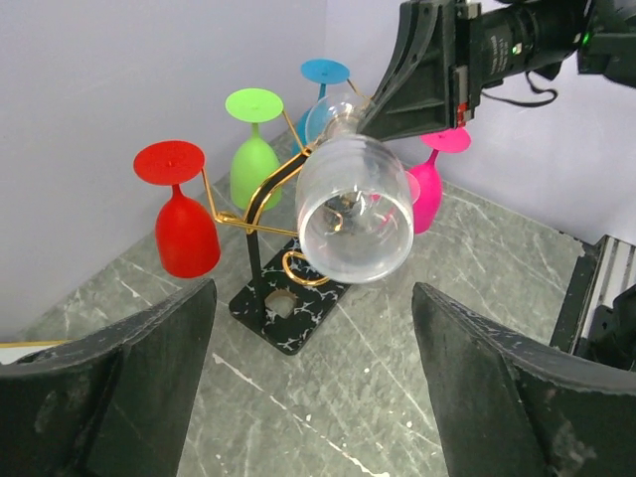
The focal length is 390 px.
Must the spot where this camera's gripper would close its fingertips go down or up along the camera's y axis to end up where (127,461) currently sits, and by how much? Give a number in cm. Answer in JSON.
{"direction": "down", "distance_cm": 2.7}

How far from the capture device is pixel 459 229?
788mm

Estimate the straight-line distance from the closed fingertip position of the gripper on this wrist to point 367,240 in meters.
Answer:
0.082

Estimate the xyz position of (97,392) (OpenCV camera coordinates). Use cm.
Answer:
(-3.9, 2.7, 6.8)

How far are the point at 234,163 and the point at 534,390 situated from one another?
55.2 cm

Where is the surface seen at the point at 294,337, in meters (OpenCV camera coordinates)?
(-0.035, 0.149, 0.604)

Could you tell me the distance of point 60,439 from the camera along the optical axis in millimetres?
60

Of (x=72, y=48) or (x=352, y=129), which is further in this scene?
(x=72, y=48)

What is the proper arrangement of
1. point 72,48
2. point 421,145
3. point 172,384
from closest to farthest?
point 172,384, point 72,48, point 421,145

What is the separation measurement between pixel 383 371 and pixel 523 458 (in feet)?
1.799

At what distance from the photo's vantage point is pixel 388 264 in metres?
0.217

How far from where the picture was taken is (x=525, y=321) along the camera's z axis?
0.657m

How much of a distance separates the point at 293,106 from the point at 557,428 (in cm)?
96.3

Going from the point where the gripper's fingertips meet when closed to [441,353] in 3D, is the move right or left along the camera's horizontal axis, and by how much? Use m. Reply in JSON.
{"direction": "right", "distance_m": 0.035}

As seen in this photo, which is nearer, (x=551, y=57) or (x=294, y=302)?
(x=551, y=57)

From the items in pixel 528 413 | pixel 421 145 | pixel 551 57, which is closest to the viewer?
pixel 528 413

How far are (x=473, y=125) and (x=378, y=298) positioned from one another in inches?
16.78

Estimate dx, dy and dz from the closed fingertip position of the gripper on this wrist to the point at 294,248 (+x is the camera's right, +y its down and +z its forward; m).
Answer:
(-0.042, -0.004, 0.566)

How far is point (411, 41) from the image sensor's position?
12.61 inches

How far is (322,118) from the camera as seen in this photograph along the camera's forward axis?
348 mm

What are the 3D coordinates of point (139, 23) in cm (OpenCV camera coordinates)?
(-25.0, -30.7, 54.3)

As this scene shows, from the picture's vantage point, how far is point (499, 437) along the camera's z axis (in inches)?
3.09

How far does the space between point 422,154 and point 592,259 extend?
16.26 inches

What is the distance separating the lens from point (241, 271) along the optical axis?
701 millimetres

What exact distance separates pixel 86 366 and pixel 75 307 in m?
0.683

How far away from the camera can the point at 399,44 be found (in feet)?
1.080

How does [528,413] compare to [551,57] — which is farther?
[551,57]
